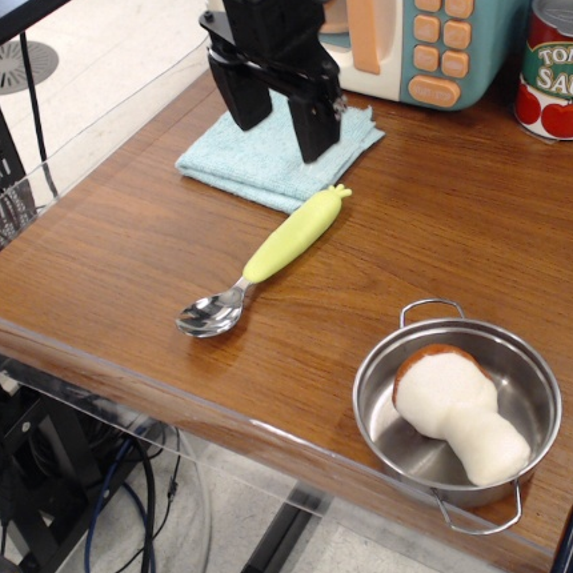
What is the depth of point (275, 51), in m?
0.433
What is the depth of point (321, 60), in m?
0.429
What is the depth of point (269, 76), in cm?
45.6
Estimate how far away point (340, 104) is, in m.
0.439
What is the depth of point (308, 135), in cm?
45.3
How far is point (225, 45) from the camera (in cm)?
46.6
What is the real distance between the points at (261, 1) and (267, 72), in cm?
5.4
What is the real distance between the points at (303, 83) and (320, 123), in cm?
2.4
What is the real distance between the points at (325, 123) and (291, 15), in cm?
6.5
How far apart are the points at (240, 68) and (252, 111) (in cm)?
3.4
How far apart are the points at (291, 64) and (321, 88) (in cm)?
2.0
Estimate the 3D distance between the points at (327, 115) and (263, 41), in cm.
5.1
